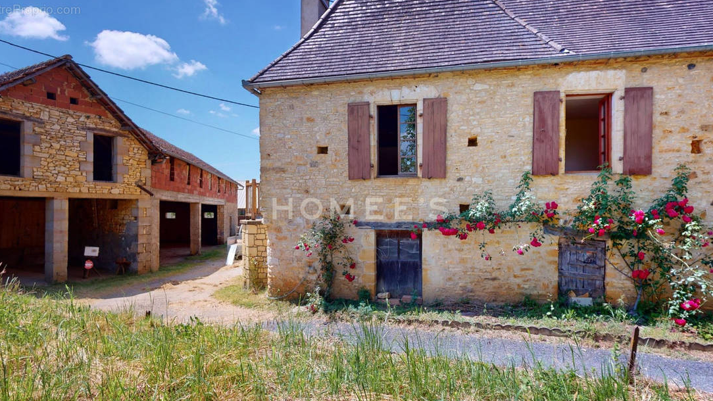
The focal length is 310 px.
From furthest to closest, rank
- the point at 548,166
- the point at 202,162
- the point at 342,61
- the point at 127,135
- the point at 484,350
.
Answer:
1. the point at 202,162
2. the point at 127,135
3. the point at 342,61
4. the point at 548,166
5. the point at 484,350

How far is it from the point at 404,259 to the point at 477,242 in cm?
151

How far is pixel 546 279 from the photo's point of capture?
5750mm

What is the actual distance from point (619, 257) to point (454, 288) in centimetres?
302

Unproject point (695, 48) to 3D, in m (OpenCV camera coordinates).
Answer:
(5.64, -2.52, 5.12)

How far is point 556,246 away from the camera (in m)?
5.72

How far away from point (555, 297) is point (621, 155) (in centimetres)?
284

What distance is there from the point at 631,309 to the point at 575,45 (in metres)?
4.97

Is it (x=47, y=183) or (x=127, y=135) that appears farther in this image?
(x=127, y=135)

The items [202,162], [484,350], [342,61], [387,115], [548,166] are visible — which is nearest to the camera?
[484,350]

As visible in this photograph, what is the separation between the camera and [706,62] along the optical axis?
5283 mm

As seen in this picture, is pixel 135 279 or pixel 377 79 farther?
pixel 135 279

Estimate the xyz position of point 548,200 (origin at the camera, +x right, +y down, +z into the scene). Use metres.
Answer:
(3.60, 0.01, 5.71)

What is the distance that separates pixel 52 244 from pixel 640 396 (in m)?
12.3

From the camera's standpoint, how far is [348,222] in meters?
6.48

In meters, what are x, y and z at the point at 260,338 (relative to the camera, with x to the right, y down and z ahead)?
(-1.07, 1.56, 3.45)

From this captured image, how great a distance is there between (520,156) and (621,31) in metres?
3.16

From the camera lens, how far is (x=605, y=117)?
589 centimetres

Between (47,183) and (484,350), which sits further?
(47,183)

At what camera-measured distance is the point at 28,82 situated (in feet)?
26.5

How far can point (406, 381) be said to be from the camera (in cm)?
261

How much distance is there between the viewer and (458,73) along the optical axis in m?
6.05

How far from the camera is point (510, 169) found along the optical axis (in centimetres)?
585
